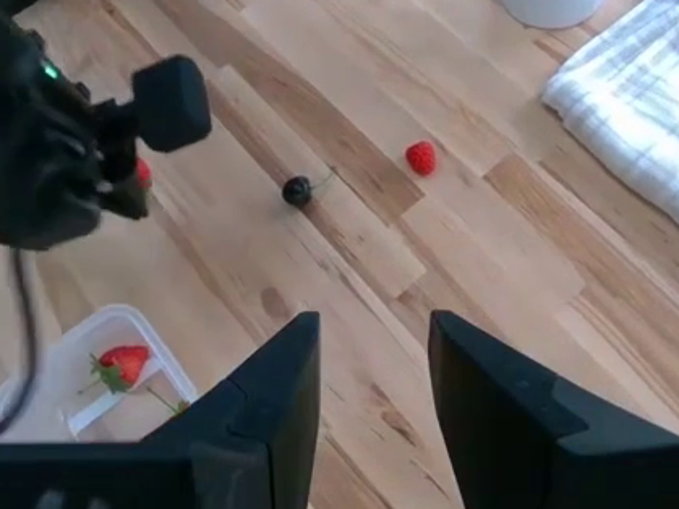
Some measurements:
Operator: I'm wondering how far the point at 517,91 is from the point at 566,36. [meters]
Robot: Roughly 0.078 meters.
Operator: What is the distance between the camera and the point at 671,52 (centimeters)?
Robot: Roughly 44.4 centimeters.
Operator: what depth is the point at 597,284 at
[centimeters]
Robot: Roughly 40.5 centimeters.
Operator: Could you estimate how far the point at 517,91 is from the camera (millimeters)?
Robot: Roughly 469 millimeters.
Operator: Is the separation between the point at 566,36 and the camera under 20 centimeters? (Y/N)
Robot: N.
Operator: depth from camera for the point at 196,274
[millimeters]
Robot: Roughly 436 millimeters.
